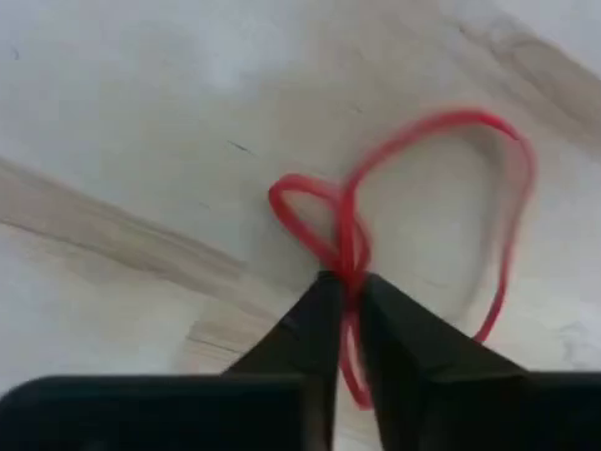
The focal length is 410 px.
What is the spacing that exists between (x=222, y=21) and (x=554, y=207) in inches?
3.10

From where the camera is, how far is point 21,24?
76mm

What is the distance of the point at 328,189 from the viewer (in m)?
0.089

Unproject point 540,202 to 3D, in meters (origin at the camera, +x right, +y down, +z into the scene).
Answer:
(0.053, -0.005, 0.087)

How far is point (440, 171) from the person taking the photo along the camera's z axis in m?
0.085

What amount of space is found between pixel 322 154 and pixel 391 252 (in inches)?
1.18

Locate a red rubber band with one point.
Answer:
[420, 213]

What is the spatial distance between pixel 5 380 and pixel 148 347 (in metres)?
0.053

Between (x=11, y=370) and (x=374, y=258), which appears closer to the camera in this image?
(x=374, y=258)

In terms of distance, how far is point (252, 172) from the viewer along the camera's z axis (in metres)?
0.088

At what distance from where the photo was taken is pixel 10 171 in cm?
9.2

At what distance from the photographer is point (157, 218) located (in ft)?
0.316

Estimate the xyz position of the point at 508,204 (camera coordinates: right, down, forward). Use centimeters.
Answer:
(4.6, -0.5, 8.8)

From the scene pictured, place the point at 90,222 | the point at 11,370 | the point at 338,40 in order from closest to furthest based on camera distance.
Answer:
1. the point at 338,40
2. the point at 90,222
3. the point at 11,370

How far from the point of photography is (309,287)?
10.5 centimetres

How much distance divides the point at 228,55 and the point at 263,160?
0.071ft

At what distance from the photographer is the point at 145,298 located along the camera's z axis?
0.111m

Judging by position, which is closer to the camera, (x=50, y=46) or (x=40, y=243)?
(x=50, y=46)
